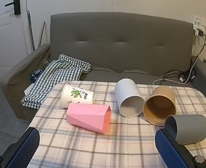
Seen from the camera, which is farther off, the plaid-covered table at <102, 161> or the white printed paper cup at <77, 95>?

the white printed paper cup

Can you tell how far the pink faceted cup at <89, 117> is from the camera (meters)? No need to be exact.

about 0.30m

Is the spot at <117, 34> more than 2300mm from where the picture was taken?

no

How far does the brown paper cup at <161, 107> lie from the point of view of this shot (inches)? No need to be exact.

about 15in

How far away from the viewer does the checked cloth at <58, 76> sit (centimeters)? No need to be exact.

about 87cm

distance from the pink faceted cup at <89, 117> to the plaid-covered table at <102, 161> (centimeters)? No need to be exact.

about 10cm

